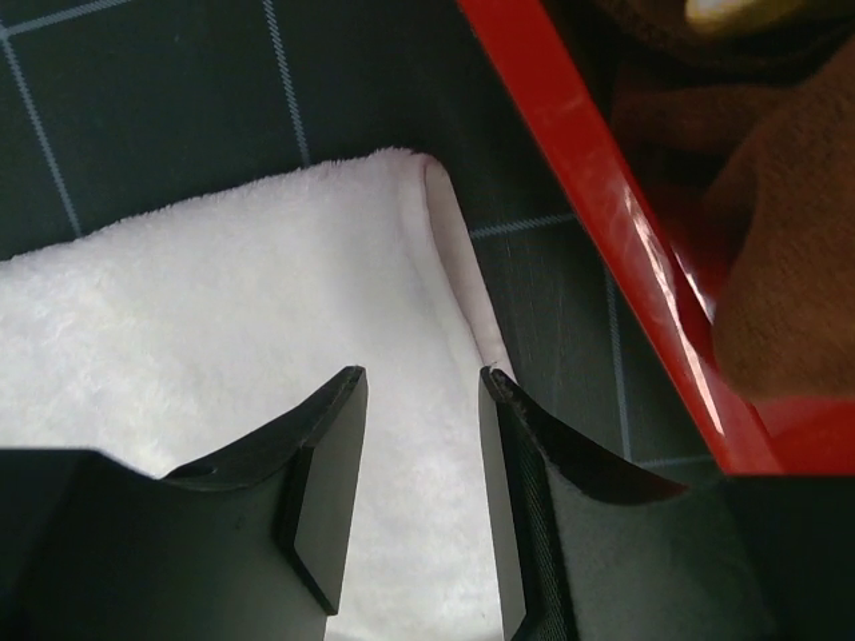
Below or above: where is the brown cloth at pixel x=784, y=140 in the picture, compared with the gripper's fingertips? above
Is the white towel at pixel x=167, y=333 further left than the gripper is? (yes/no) yes
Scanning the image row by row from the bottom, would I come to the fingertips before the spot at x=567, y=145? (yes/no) yes
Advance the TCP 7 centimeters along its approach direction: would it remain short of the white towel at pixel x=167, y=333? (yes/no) no
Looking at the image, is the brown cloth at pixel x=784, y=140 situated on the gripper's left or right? right
